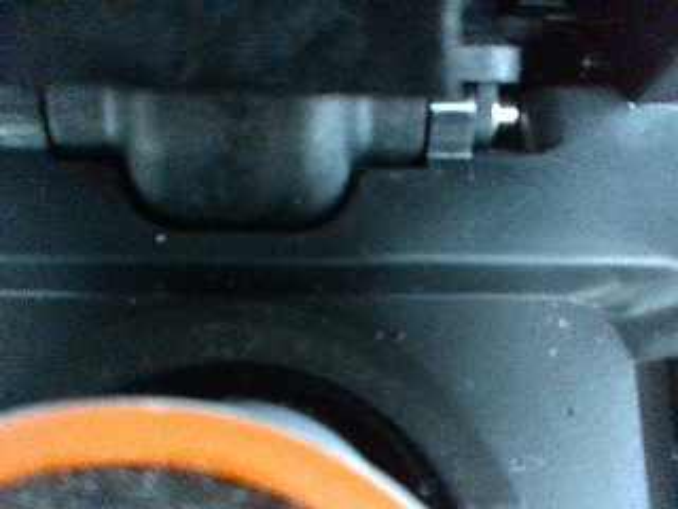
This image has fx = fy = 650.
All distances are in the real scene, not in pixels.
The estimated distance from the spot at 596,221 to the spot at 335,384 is 0.031 m.
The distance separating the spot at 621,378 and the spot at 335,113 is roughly 0.043 m.
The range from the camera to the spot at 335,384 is 0.063 m.
